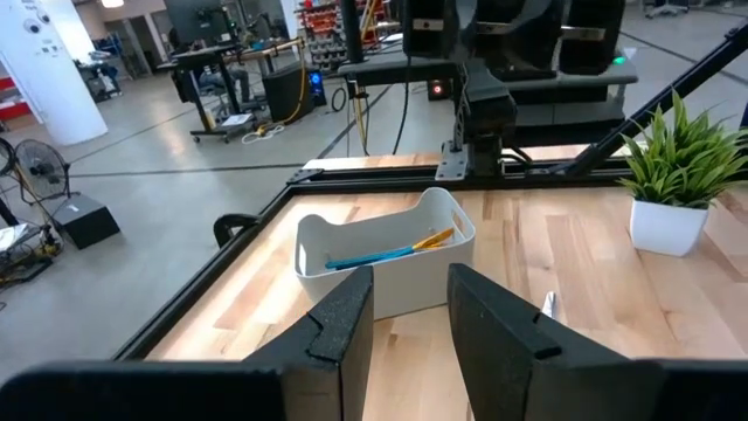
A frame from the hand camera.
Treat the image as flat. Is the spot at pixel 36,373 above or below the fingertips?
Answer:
below
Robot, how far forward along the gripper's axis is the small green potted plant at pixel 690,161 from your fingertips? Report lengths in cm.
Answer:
roughly 27.8 centimetres
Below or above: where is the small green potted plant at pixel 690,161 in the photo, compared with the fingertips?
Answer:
above
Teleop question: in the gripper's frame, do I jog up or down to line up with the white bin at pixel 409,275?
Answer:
down
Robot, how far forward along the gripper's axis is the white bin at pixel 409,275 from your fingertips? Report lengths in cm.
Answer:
roughly 25.0 centimetres
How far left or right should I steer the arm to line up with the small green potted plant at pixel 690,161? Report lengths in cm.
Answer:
right by 30.5 centimetres
